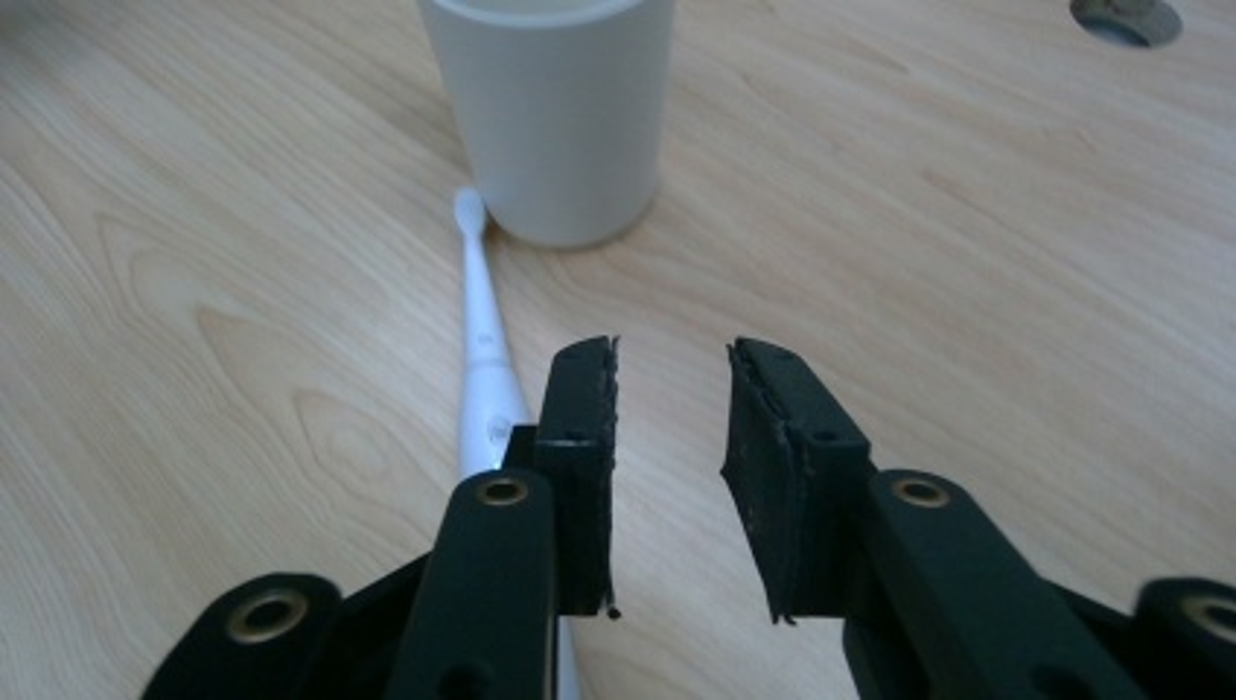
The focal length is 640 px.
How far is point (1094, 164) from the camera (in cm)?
25.9
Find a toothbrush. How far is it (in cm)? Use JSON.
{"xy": [497, 406], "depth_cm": 19.5}
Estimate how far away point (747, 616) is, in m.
0.178
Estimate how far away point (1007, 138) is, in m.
0.267
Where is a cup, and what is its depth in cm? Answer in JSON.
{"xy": [555, 65], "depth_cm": 16.7}
